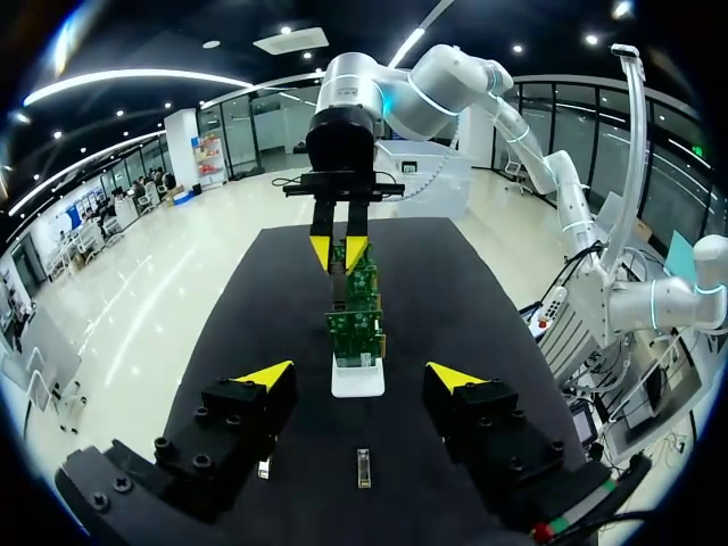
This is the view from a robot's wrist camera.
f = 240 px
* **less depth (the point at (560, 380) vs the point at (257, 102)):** The point at (560, 380)
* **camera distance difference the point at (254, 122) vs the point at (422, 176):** 205.9 cm
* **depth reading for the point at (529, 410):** 27.0 cm
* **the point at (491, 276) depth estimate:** 54.7 cm
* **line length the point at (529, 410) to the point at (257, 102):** 640.8 cm
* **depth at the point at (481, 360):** 36.2 cm
